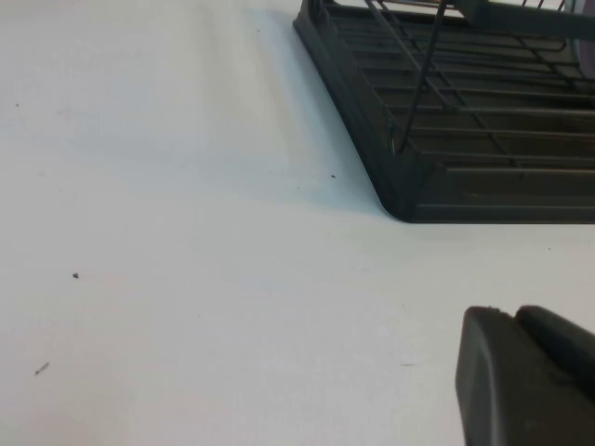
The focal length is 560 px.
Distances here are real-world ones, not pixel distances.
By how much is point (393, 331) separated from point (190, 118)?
0.23 meters

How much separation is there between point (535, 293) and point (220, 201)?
0.21 m

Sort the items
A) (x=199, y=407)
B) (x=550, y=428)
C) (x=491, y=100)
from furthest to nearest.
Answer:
(x=491, y=100), (x=199, y=407), (x=550, y=428)

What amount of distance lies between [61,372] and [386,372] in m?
0.16

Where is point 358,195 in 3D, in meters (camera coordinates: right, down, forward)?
(0.042, -0.023, 0.402)

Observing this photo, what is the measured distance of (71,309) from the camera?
0.29 meters

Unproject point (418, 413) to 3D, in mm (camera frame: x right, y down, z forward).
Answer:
(58, 91, 279)

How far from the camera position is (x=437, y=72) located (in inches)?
20.46

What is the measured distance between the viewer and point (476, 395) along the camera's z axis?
10.3cm

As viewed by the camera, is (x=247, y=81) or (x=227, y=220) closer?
(x=227, y=220)

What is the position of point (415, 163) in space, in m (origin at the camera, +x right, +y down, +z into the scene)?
(0.074, -0.042, 0.366)

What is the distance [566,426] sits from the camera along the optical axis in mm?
71

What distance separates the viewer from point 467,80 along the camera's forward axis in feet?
1.71

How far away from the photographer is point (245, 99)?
0.47 m

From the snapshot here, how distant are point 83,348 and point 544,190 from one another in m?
0.31

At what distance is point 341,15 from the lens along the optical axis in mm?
568

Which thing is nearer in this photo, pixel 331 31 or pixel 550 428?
pixel 550 428

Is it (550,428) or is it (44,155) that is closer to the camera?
(550,428)

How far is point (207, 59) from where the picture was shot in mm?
518

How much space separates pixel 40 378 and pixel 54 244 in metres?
0.09

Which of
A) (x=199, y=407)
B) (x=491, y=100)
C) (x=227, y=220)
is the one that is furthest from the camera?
(x=491, y=100)

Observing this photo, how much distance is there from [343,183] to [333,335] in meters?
0.14

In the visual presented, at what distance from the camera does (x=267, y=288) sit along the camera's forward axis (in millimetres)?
323
